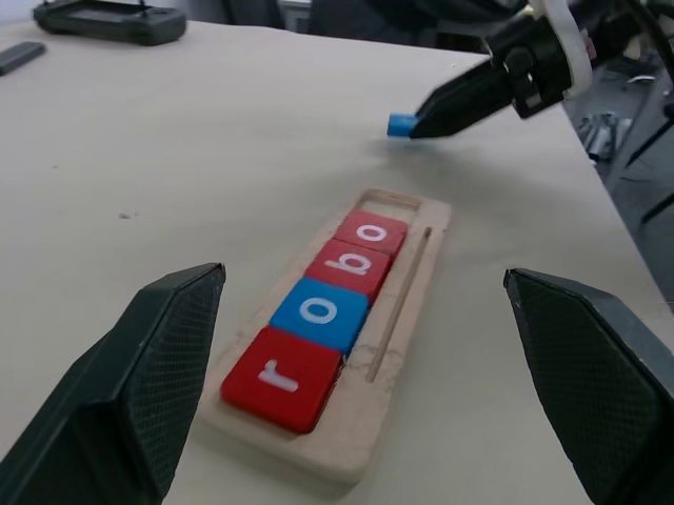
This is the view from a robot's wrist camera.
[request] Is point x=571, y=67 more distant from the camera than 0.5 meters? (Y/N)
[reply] N
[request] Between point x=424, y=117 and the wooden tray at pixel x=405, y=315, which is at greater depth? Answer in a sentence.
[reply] It's point x=424, y=117.
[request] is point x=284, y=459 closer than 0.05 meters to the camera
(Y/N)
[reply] N
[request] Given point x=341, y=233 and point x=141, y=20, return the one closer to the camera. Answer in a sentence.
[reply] It's point x=341, y=233.
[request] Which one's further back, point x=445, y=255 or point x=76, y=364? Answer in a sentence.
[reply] The farther one is point x=445, y=255.
